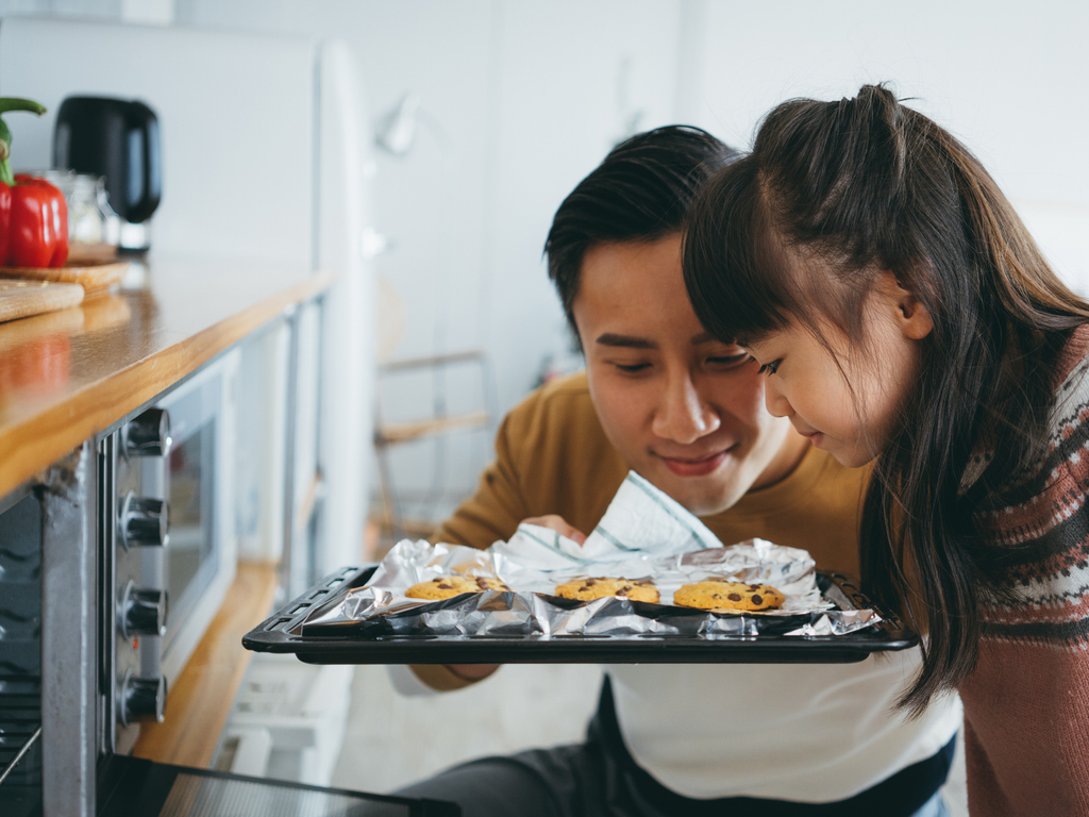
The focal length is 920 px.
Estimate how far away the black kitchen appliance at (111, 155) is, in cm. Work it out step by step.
Edge pixels: (122, 99), (122, 248)
True size ≈ 24.0 cm
Apparent size = 248 - 99 = 149 px
Depth = focal length · true size / apparent size = 920 · 24.0 / 149 = 148.2 cm
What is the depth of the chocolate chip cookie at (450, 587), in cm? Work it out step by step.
Edge pixels: (404, 594), (500, 580)
True size ≈ 7.9 cm
Apparent size = √((500 - 404)² + (594 - 580)²) = 97 px
Depth = focal length · true size / apparent size = 920 · 7.9 / 97 = 74.9 cm
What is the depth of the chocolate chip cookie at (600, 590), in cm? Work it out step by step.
Edge pixels: (555, 588), (658, 590)
True size ≈ 8.6 cm
Apparent size = √((658 - 555)² + (590 - 588)²) = 103 px
Depth = focal length · true size / apparent size = 920 · 8.6 / 103 = 76.8 cm
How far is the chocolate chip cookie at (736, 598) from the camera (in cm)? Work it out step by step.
Edge pixels: (674, 592), (785, 598)
True size ≈ 9.2 cm
Apparent size = √((785 - 674)² + (598 - 592)²) = 111 px
Depth = focal length · true size / apparent size = 920 · 9.2 / 111 = 76.3 cm
